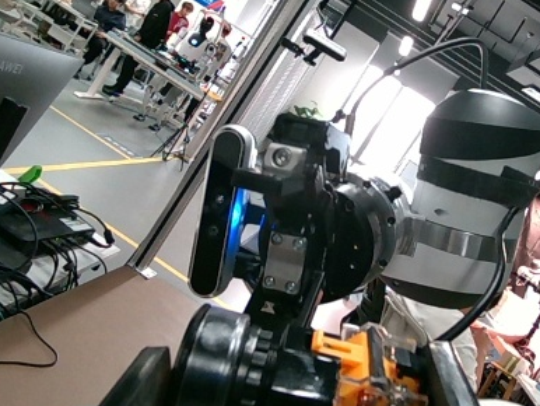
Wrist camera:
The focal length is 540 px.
Along the optical axis, the spot at pixel 172,308 is offset behind the spot at pixel 512,193 by 921 mm.
The camera is separated from the spot at pixel 220,177 by 275 mm.
Along the camera's viewing axis, the spot at pixel 195,185 is 1362 mm out.
Of the two, the spot at pixel 16,125 and the spot at pixel 288,361, the farther is the spot at pixel 16,125.
Seen from the camera, the spot at pixel 438,126 lies at a depth of 393 mm.
